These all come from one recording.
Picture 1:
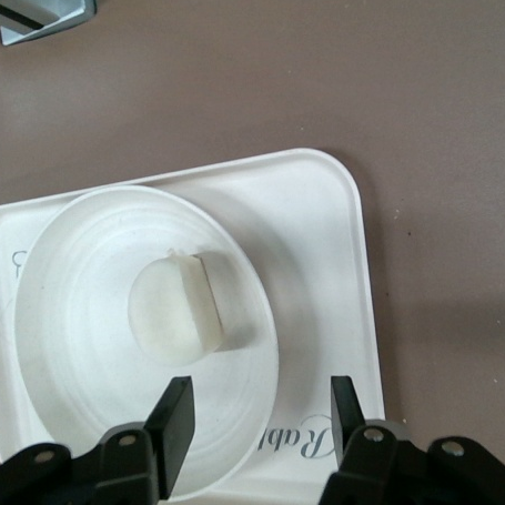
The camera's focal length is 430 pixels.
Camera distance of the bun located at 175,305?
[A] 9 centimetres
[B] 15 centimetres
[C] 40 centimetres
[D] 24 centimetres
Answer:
D
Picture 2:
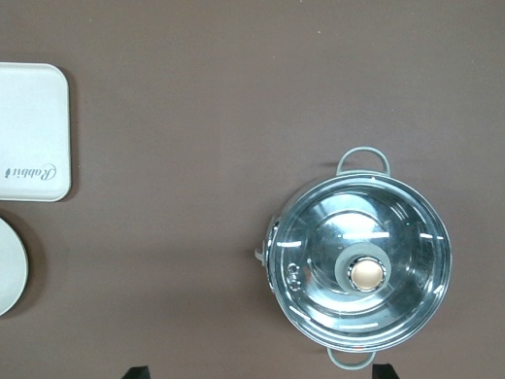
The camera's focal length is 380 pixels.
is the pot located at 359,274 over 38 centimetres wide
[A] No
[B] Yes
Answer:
A
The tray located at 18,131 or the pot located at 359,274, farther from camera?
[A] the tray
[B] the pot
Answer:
A
